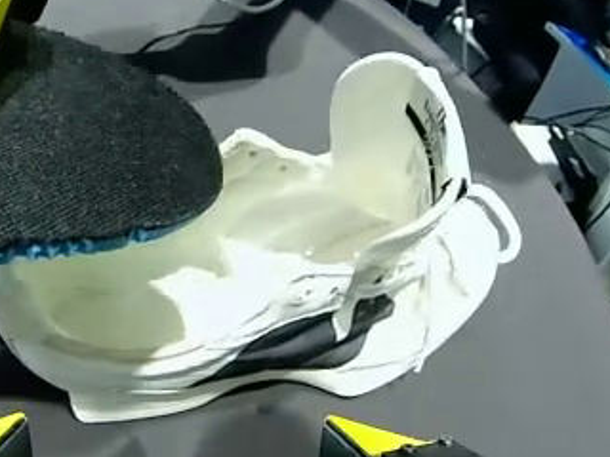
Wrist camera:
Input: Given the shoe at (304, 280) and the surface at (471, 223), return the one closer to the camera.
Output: The shoe at (304, 280).
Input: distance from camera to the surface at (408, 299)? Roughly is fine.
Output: 20 cm.
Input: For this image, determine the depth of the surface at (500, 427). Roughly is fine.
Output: 23 cm.
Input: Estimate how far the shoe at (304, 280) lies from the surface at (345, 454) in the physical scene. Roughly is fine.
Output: 6 cm.
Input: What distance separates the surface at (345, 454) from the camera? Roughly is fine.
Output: 9 cm.
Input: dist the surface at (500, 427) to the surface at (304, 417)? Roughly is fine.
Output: 14 cm.
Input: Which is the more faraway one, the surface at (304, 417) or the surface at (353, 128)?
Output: The surface at (304, 417).
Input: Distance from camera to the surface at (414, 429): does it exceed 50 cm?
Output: No.
